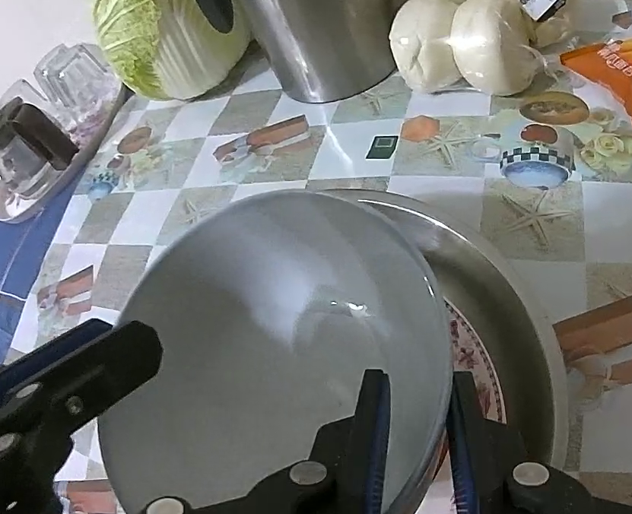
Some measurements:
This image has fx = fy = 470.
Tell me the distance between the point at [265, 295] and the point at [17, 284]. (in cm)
45.5 cm
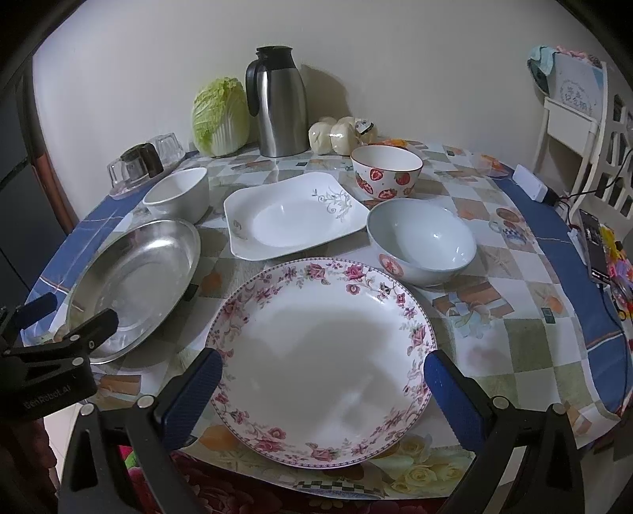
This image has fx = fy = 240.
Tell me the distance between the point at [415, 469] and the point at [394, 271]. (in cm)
16.4 cm
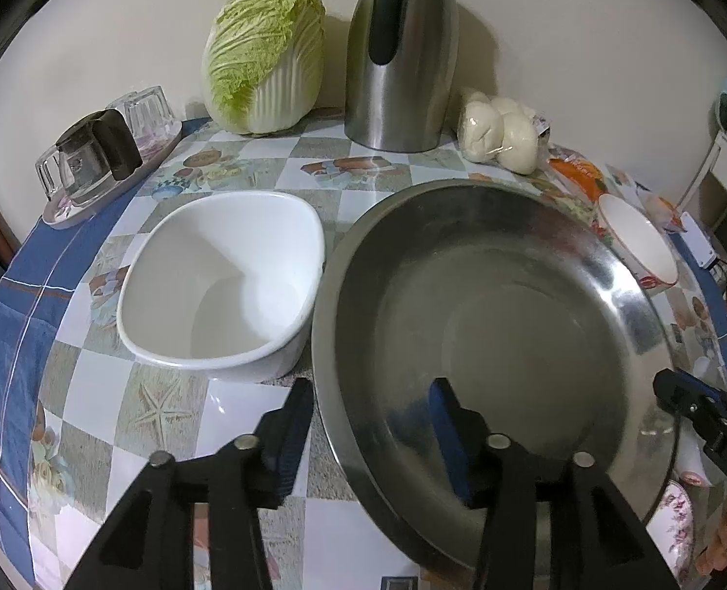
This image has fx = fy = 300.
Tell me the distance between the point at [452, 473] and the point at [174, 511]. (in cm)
7.8 cm
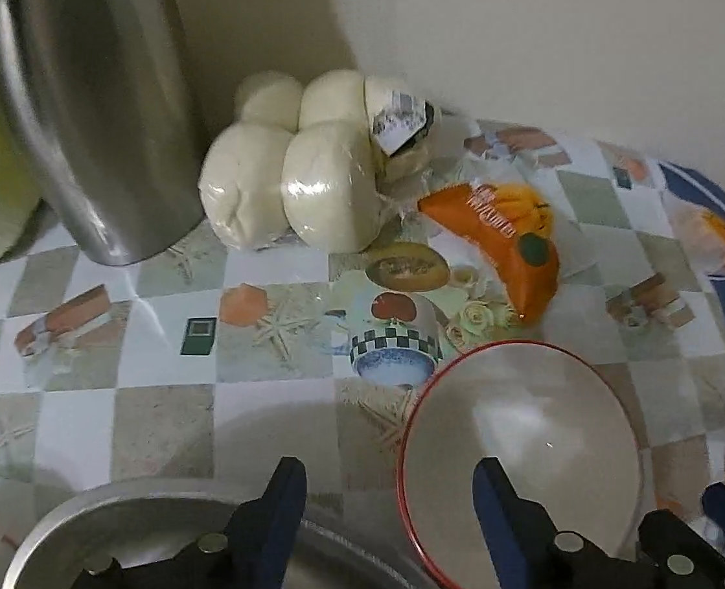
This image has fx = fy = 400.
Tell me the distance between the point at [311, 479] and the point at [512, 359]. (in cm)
11.4 cm
